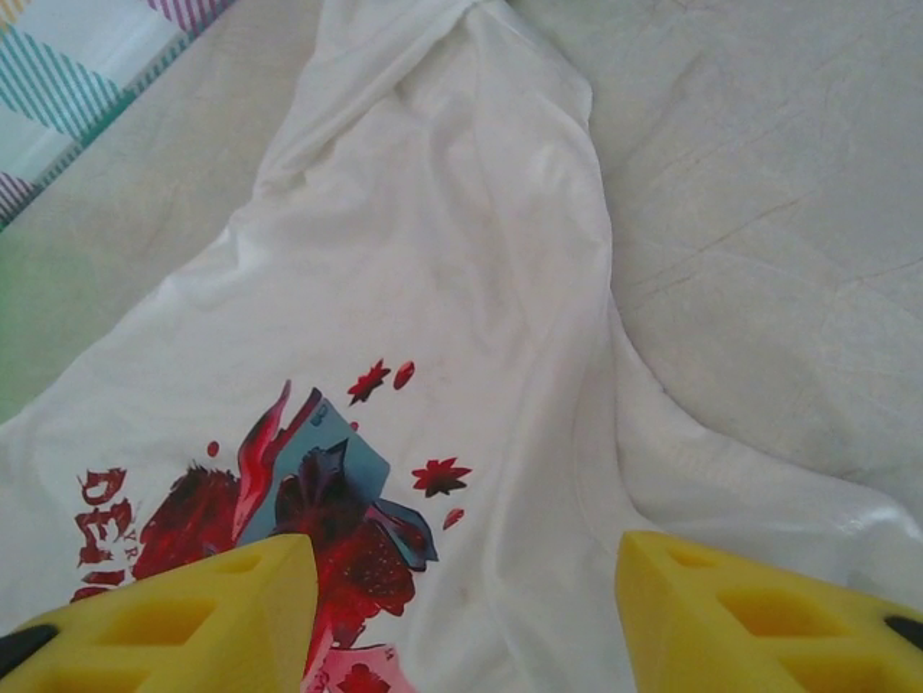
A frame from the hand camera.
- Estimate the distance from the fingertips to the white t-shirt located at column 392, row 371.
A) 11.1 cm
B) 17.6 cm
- B
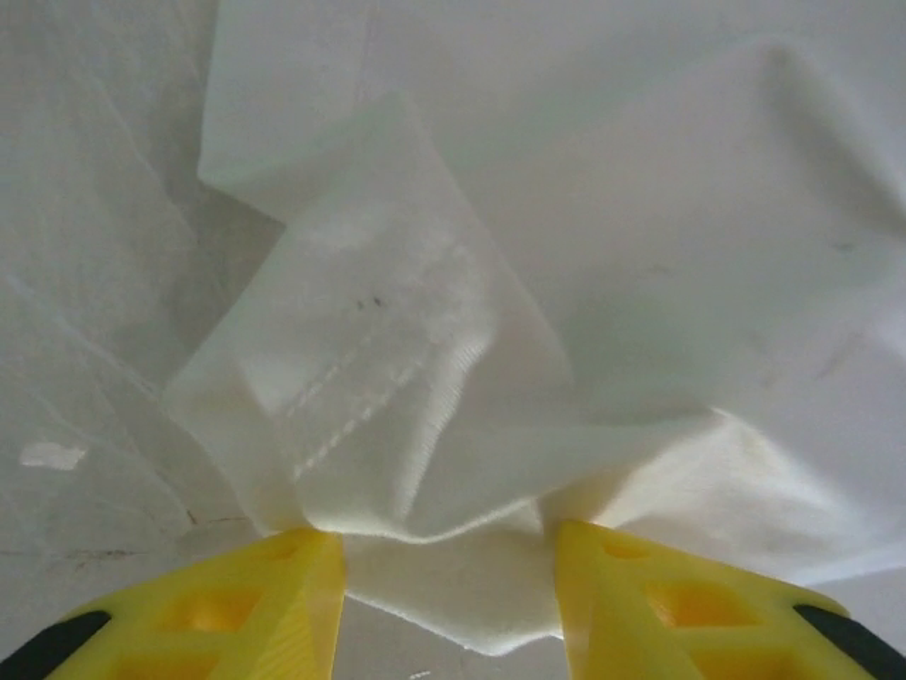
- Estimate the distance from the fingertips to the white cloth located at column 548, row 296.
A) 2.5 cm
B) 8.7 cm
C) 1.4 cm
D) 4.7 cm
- D
